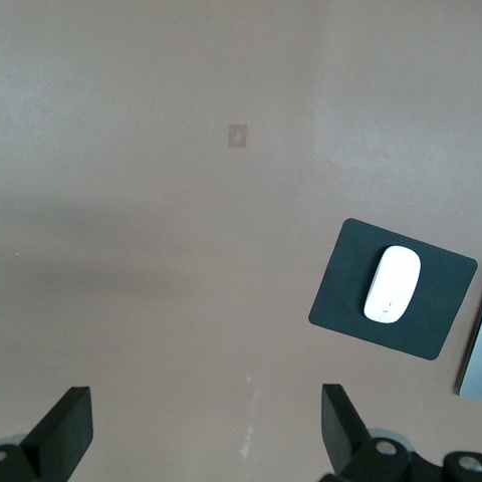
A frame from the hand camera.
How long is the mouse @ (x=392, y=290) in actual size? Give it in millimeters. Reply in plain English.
Approximately 109 mm.
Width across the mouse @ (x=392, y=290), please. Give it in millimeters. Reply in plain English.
roughly 61 mm
